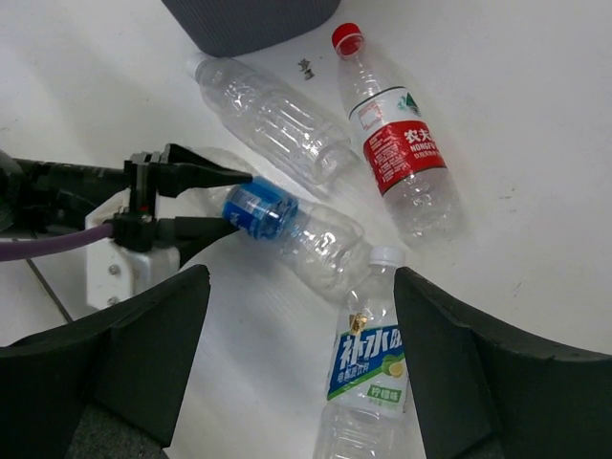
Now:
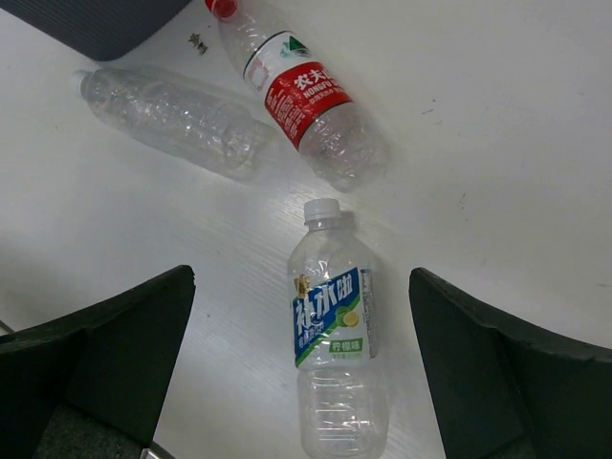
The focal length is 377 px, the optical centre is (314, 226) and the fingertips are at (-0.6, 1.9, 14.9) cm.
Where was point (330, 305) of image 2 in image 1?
[380, 351]
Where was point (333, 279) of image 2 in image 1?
[389, 327]
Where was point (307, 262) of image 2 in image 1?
[367, 302]
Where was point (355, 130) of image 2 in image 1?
[440, 193]
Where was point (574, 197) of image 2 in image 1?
out of view
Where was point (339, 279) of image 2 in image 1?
[395, 329]
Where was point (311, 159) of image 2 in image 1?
[392, 206]
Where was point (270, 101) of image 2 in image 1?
[373, 142]
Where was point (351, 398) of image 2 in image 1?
[374, 445]
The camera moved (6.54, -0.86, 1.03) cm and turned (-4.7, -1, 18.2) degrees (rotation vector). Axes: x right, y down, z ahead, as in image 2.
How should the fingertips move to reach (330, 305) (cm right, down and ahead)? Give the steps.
Match in image 1: (380, 351)
Lens distortion: small
Corrected for the turn = (380, 351) rotated by (4.7, 1, -18.2) degrees = (416, 291)
Shift in x = 416 − 330 = 86 px
Pixels from centre = 416 − 314 = 102 px
Depth = (focal length × move right − pixels from centre × move ahead) ÷ shift = (377 × 6.54 − 102 × 1.03) ÷ 86 = (2465.58 − 105.06) ÷ 86 = 2360.52 ÷ 86 = 27.4 cm
Right of the camera = (x − centre x) × depth ÷ focal length = (330 − 314) × 27.4 ÷ 377 = 1.2 cm
Down from the camera = (y − centre y) × depth ÷ focal length = (305 − 226) × 27.4 ÷ 377 = 5.7 cm
From the fingertips = (right, down, depth) − fingertips = (1.2, 5.7, 27.4) − (-0.6, 1.9, 14.9) = (1.8, 3.8, 12.5) cm
Would closing now pinch that exact spot? no
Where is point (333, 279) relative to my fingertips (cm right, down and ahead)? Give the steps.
Match in image 1: (389, 327)
Lens distortion: small
Corrected for the turn = (389, 327) rotated by (4.7, 1, -18.2) degrees = (417, 266)
Shift in x = 417 − 333 = 84 px
Pixels from centre = 417 − 314 = 103 px
Depth = (focal length × move right − pixels from centre × move ahead) ÷ shift = (377 × 6.54 − 103 × 1.03) ÷ 84 = (2465.58 − 106.09) ÷ 84 = 2359.49 ÷ 84 = 28.1 cm
Right of the camera = (x − centre x) × depth ÷ focal length = (333 − 314) × 28.1 ÷ 377 = 1.4 cm
Down from the camera = (y − centre y) × depth ÷ focal length = (279 − 226) × 28.1 ÷ 377 = 4.0 cm
From the fingertips = (right, down, depth) − fingertips = (1.4, 4.0, 28.1) − (-0.6, 1.9, 14.9) = (2.0, 2.1, 13.2) cm
Would closing now pinch that exact spot? no
